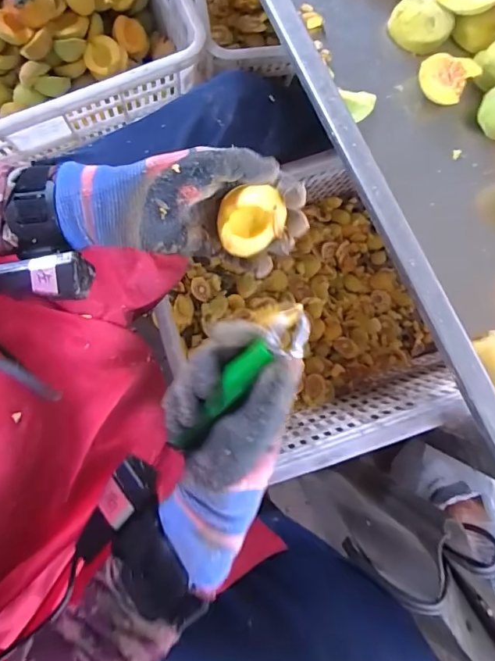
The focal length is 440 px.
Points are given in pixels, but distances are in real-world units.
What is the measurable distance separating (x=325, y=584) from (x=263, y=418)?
25.3 cm

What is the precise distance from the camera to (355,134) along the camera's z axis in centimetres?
38.7

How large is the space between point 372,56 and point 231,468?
0.425 meters

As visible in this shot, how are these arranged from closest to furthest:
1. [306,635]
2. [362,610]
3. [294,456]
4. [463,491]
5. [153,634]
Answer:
1. [153,634]
2. [306,635]
3. [362,610]
4. [294,456]
5. [463,491]

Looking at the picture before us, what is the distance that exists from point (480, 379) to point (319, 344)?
370 millimetres

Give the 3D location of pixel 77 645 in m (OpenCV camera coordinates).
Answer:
(-0.110, 0.182, 0.308)

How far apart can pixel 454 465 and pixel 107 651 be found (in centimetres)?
57.6

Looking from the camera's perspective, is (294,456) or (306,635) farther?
(294,456)

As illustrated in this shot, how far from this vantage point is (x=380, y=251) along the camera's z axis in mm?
863

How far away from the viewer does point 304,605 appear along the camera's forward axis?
17.66 inches

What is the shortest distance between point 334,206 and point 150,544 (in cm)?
66.3

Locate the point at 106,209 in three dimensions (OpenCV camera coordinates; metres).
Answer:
(-0.101, -0.089, 0.288)

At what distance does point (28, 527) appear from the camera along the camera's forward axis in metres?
0.344

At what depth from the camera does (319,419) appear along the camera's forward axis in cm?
70.2

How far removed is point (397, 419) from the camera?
61.1 centimetres

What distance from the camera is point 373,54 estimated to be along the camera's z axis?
0.443 m

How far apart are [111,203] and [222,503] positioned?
20.6 cm

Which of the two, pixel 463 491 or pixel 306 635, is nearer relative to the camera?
pixel 306 635

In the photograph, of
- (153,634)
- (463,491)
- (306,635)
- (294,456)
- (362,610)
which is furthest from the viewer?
(463,491)

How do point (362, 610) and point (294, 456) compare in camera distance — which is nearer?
point (362, 610)

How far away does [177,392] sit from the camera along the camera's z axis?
31.9 cm

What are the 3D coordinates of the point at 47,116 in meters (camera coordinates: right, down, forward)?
(-0.262, -0.283, 0.493)

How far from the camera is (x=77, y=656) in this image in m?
0.304
